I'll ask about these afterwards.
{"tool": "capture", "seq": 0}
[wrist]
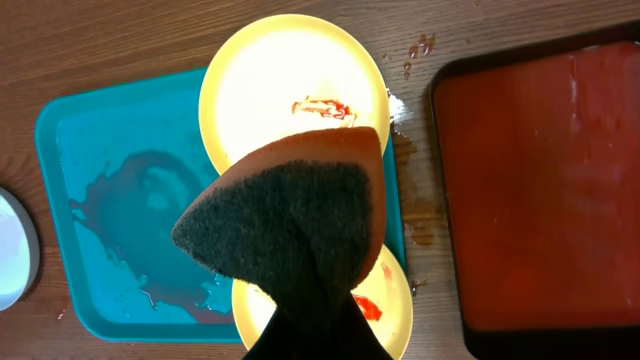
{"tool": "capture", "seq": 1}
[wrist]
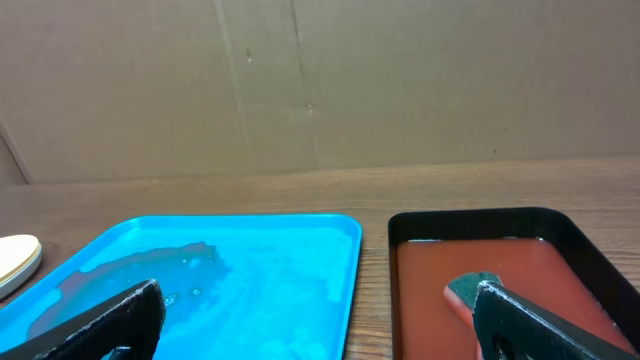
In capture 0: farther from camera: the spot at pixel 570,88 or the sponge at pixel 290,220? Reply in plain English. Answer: Of the spot at pixel 570,88 and the sponge at pixel 290,220, the more distant from the viewpoint is the spot at pixel 570,88.
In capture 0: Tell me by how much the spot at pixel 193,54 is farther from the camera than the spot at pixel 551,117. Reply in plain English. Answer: Behind the spot at pixel 551,117, at a greater camera distance, sits the spot at pixel 193,54, by 2.5 in.
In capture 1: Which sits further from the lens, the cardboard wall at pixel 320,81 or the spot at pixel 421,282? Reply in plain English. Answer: Of the spot at pixel 421,282 and the cardboard wall at pixel 320,81, the more distant from the viewpoint is the cardboard wall at pixel 320,81.
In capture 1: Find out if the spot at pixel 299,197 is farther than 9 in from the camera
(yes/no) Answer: Yes.
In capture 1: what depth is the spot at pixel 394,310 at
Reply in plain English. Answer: From where the picture was taken, the spot at pixel 394,310 is about 11.6 in away.
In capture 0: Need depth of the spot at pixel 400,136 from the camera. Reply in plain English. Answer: The camera is separated from the spot at pixel 400,136 by 12.4 in.
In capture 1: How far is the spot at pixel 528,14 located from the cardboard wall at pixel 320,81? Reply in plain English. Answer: The direct distance between the spot at pixel 528,14 and the cardboard wall at pixel 320,81 works out to 13.3 in.
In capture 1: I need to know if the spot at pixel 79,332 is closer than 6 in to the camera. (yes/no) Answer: Yes.
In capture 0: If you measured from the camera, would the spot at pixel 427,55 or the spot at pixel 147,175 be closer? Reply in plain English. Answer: Between the spot at pixel 147,175 and the spot at pixel 427,55, the nearer to the camera turns out to be the spot at pixel 427,55.
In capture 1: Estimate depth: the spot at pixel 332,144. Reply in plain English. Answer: The spot at pixel 332,144 lies at roughly 25.1 in from the camera.
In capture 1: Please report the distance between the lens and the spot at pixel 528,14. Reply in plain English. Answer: The spot at pixel 528,14 appears at a camera distance of 19.1 in.
